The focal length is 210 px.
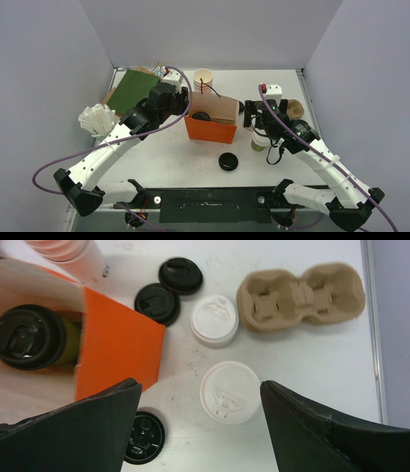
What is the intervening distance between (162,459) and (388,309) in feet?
1.871

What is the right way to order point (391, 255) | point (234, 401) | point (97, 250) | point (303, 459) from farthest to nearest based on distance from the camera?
point (391, 255), point (97, 250), point (234, 401), point (303, 459)

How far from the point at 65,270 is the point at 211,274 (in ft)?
0.871

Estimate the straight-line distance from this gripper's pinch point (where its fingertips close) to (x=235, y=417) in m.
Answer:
0.156

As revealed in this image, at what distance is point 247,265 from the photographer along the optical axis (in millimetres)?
444

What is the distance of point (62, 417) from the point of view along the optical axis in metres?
0.075

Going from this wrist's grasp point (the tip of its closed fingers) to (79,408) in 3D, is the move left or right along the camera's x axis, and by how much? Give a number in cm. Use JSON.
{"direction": "left", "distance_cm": 4.8}

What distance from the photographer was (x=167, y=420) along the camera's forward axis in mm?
396

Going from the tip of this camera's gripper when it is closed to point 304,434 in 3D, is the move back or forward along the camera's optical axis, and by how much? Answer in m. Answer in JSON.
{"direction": "back", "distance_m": 0.066}

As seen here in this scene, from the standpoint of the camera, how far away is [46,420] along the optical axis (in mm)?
70

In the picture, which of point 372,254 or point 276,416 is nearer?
point 276,416

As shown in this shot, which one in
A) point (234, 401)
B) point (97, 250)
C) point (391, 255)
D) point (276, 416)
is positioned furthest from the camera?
point (391, 255)

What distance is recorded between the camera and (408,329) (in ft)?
1.356

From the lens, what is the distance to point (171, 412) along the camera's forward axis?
399 millimetres

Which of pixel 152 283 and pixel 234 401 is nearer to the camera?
pixel 234 401

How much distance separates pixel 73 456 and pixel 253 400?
0.808 ft

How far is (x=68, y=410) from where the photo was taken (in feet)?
0.272

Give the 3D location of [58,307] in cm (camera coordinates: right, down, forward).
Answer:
(-20.5, -6.8, 29.3)

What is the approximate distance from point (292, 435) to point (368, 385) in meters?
0.431

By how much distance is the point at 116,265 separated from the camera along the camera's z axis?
0.437 metres

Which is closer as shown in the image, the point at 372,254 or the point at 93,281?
the point at 93,281

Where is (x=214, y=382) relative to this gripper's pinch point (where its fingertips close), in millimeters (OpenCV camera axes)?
(18, 19, 142)

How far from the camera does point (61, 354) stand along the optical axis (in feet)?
0.928

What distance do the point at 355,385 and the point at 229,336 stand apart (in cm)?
27.4

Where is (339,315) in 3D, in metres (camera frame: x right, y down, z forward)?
(0.232, -0.069, 0.356)

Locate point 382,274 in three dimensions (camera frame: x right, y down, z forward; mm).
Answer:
(405, -182, 468)

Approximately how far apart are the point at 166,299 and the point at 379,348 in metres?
0.449
